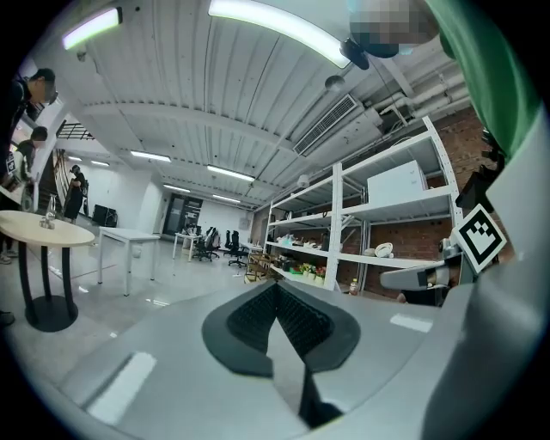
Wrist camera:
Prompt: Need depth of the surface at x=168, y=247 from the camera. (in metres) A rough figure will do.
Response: 4.25 m

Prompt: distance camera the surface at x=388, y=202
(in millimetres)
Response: 743 mm

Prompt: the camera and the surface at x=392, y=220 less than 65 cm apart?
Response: no

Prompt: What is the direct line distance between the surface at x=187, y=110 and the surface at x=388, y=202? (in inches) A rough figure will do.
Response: 112 in

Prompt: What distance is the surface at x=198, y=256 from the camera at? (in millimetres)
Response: 4210 mm

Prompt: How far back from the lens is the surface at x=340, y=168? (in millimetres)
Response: 1259 mm

